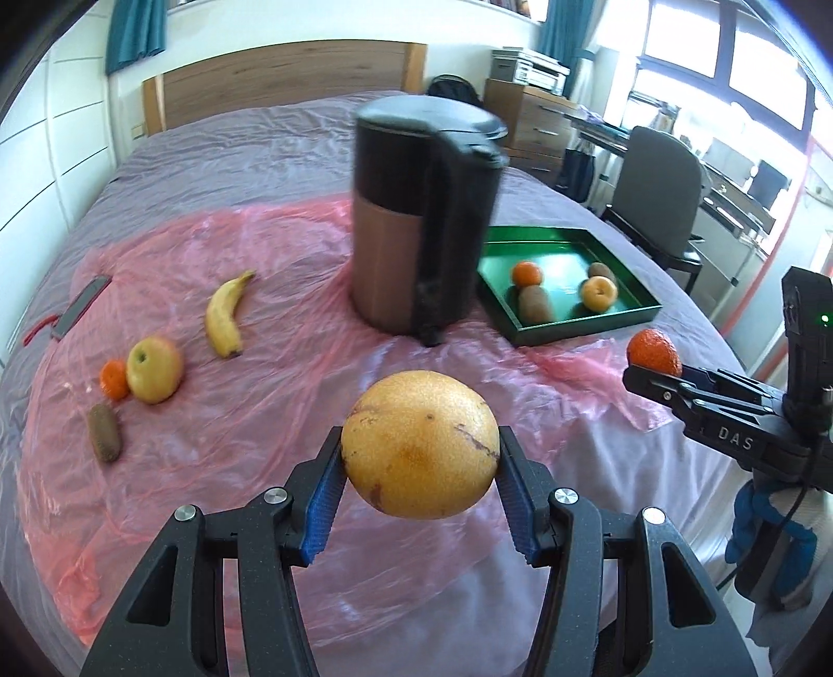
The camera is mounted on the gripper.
For the yellow melon near (419, 444), the width is 1.9 inches.
The actual distance between the chair near (658, 183) and the dark kettle near (425, 219) is close to 47.2 inches.
Of the grey bed near (250, 157) and the pink plastic sheet near (271, 417), the one with the larger depth is the grey bed.
